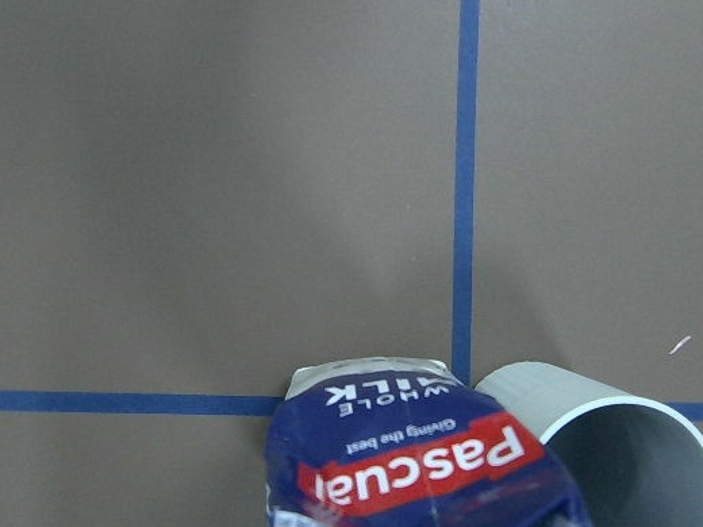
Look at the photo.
Prompt: Report the depth value at point (x=292, y=315).
Response: roughly 31.7 cm

Prompt: Report the depth value at point (x=95, y=165).
Response: roughly 30.7 cm

Prompt: Distance of point (x=95, y=245) from the lens?
Response: roughly 30.7 cm

Prompt: distance camera point (x=503, y=116)
Response: roughly 32.5 cm

Prompt: I want to know how far point (x=37, y=84) is from the camera.
Response: roughly 30.3 cm

Prompt: I'd like to know the distance between point (x=448, y=258) and point (x=503, y=116).
Response: roughly 7.9 cm

